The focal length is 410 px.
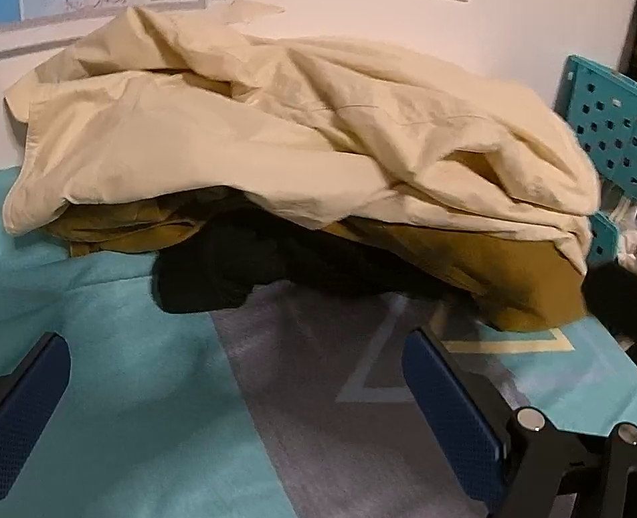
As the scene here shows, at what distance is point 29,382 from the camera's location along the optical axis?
0.247 feet

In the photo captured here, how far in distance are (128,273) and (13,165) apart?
4.81 inches

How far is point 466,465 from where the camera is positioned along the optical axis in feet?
0.26

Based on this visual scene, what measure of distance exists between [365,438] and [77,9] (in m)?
0.32

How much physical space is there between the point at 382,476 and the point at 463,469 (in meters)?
0.15

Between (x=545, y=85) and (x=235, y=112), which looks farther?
(x=545, y=85)

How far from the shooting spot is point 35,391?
7.7 centimetres

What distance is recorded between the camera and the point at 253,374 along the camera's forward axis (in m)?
0.24

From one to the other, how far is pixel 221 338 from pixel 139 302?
58 mm

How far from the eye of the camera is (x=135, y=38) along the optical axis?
0.690ft

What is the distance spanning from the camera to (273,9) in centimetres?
27.3

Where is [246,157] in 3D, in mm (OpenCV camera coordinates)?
(-35, -50, 198)

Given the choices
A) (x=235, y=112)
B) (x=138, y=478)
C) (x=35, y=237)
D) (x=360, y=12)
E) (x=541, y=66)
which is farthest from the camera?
(x=541, y=66)

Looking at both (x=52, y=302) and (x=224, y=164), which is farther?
(x=52, y=302)

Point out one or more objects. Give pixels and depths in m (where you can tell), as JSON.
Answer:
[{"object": "teal perforated basket", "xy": [628, 132]}, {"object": "mustard garment", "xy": [501, 273], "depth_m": 0.256}, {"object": "crumpled cream garment", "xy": [300, 132], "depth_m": 0.221}]

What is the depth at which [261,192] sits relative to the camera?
0.636 feet

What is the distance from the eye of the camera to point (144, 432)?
190 millimetres

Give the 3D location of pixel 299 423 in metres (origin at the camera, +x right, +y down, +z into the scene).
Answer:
(-0.008, 0.094, 0.222)
